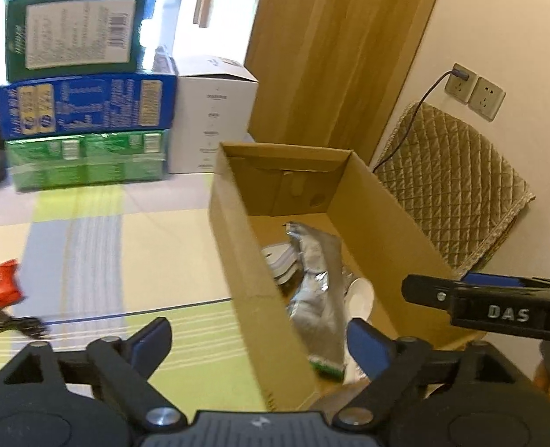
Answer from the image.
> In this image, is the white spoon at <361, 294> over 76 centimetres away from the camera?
no
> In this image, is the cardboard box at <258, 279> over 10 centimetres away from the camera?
yes
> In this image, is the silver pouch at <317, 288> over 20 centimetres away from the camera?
yes
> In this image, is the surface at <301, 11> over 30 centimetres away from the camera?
yes
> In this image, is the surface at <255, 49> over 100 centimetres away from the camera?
no
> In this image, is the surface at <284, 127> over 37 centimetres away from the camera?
yes
